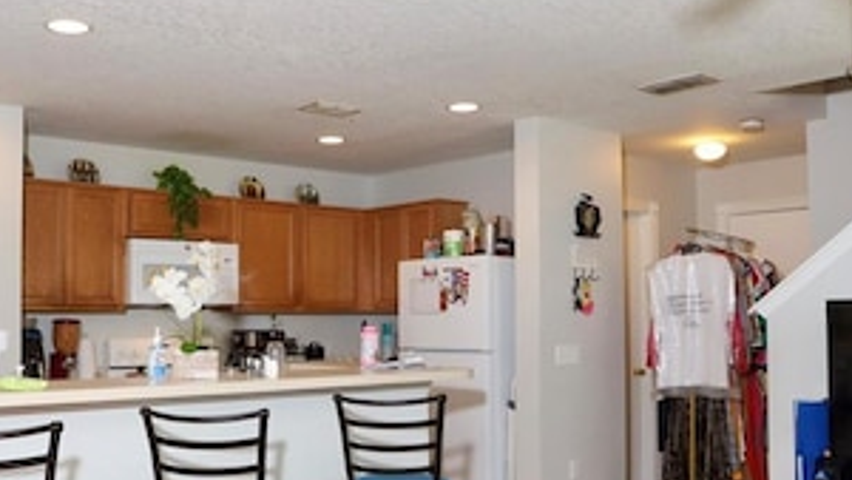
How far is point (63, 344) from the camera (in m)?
5.60
